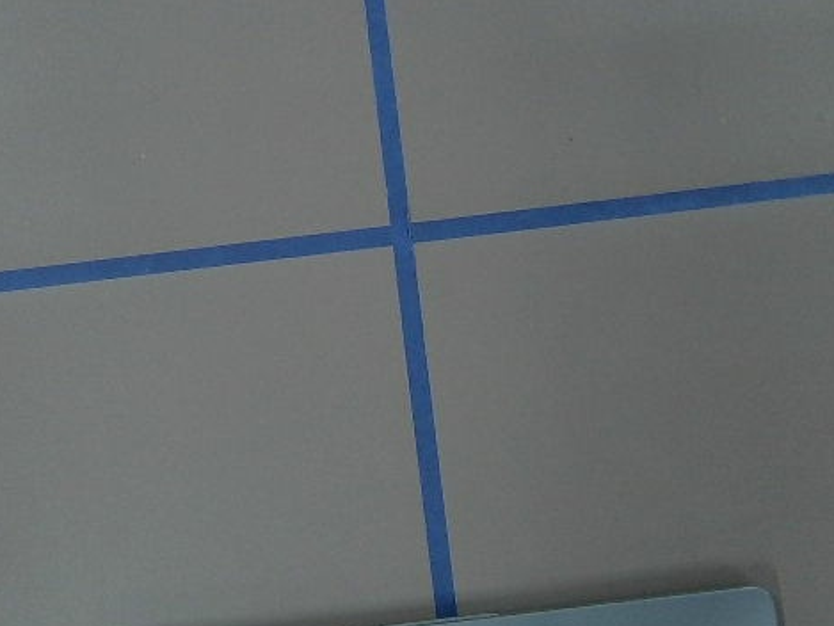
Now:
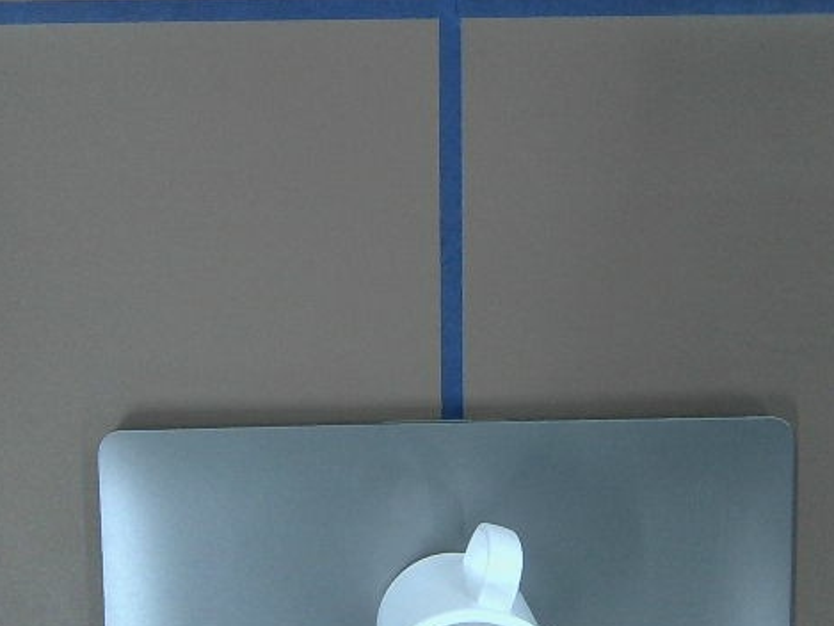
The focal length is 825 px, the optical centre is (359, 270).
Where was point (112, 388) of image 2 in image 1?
[124, 618]
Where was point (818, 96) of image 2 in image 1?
[750, 279]
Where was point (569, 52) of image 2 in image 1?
[515, 263]
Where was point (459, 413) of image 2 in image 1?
[453, 610]
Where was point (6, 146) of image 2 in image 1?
[11, 401]
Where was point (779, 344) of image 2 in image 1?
[749, 514]
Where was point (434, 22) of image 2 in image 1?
[390, 249]
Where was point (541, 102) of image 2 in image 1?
[494, 311]
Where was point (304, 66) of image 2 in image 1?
[275, 301]
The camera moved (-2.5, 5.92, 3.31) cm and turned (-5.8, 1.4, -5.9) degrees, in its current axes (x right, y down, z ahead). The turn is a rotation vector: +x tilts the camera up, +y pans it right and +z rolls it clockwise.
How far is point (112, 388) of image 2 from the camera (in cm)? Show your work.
Same point in image 1: (124, 618)
Lens distortion: small
Corrected for the turn = (124, 618) rotated by (5.8, -1.4, 5.9) degrees = (81, 500)
Disparity in y = 500 - 388 = 112 px
Pixels from centre = 500 - 270 = 230 px
Depth = (focal length * move down - pixels from centre * move ahead) / disparity = (825 * 5.92 - 230 * 3.31) / 112 = (4884 - 761.3) / 112 = 4122.7 / 112 = 36.8 cm
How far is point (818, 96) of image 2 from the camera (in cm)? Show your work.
Same point in image 1: (750, 279)
Lens distortion: small
Corrected for the turn = (750, 279) rotated by (5.8, -1.4, 5.9) degrees = (728, 235)
Disparity in y = 235 - 96 = 139 px
Pixels from centre = 235 - 270 = -35 px
Depth = (focal length * move down - pixels from centre * move ahead) / disparity = (825 * 5.92 - (-35) * 3.31) / 139 = (4884 - (-115.85)) / 139 = 4999.85 / 139 = 36.0 cm
